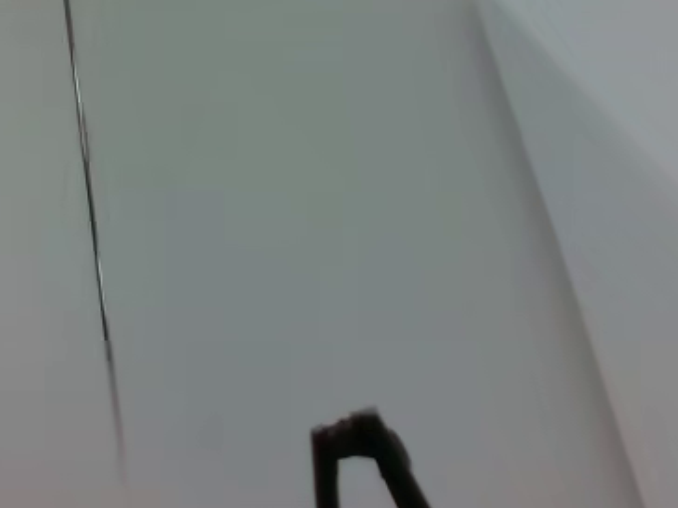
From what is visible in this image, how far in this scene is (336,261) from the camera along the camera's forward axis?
0.86 m

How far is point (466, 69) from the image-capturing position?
0.95m

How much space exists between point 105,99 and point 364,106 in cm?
20.9

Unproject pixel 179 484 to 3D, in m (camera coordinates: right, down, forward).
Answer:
(-0.108, 0.156, 0.769)

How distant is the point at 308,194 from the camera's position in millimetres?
874

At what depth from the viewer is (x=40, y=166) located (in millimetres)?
834

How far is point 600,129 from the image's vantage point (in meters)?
0.82

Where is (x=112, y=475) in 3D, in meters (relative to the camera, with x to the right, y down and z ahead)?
(-0.153, 0.149, 0.761)

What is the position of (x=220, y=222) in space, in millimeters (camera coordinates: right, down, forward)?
(-89, -24, 849)

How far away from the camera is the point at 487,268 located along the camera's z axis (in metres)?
0.88

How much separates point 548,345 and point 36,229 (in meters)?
0.39

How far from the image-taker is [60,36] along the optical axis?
0.88 m

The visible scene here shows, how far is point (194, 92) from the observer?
88.9 cm

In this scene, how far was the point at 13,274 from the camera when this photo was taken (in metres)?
0.80

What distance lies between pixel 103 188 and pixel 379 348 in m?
0.24

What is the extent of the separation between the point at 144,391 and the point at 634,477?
0.36 m

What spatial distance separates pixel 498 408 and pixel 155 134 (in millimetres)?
330

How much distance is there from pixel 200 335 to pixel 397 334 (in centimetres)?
14.7
